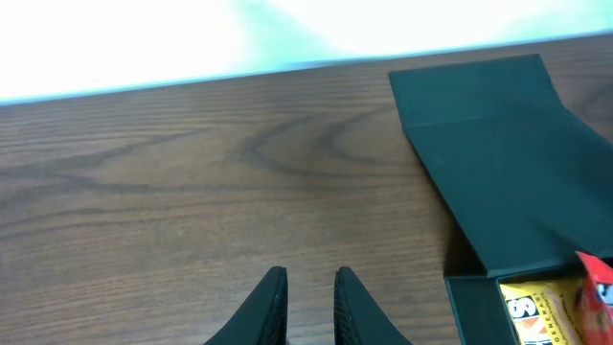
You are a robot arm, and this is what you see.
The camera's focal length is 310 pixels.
Say how far the tool tip is from the yellow snack packet @ x=539, y=301. Roughly is fine. approximately 25 cm
